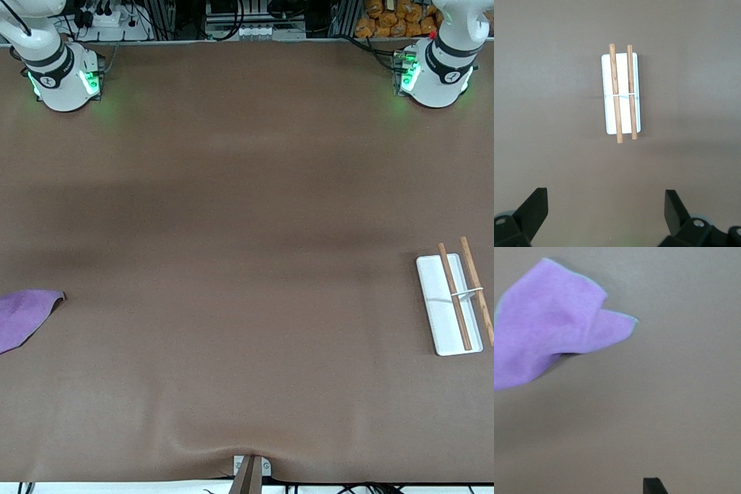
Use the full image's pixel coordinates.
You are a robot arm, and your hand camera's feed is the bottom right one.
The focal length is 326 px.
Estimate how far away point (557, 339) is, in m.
0.486
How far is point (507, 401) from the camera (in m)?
0.507
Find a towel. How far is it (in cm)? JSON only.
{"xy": [548, 326], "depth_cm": 48.4}
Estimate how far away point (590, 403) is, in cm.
50.4
